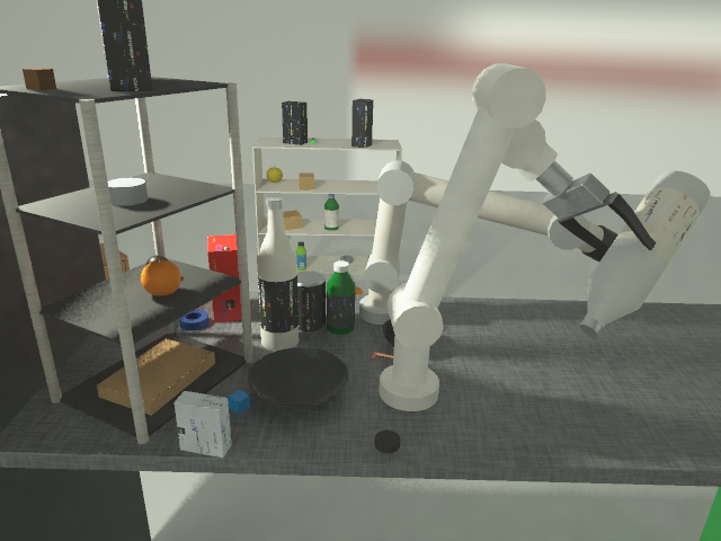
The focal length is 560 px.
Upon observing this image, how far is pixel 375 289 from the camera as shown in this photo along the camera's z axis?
118.5 centimetres

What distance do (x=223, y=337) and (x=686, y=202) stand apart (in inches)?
34.59

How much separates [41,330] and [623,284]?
0.91 m

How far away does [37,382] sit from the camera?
3.532 feet

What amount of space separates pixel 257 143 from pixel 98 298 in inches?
64.94

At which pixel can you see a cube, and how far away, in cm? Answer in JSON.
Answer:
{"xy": [239, 401], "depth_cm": 92.0}

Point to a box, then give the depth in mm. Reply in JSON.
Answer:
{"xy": [228, 265], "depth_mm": 1161}

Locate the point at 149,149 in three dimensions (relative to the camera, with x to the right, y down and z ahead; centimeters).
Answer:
(-37.8, -21.7, 100.2)

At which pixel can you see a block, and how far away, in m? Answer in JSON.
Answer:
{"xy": [39, 79], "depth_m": 0.728}

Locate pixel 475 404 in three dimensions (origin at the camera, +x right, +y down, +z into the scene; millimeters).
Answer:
(200, 231, 969)

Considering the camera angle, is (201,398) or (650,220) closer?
(201,398)

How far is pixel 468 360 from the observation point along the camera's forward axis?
109.6cm

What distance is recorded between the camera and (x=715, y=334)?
1.22 metres

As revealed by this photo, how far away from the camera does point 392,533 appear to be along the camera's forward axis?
5.848ft

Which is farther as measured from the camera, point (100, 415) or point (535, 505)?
point (535, 505)

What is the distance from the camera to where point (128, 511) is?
1529mm

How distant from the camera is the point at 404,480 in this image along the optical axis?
1.99 meters

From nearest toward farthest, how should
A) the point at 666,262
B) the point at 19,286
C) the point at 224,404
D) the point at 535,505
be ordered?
1. the point at 224,404
2. the point at 666,262
3. the point at 19,286
4. the point at 535,505

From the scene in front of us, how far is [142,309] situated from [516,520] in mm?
1491

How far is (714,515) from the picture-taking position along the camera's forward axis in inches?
63.37
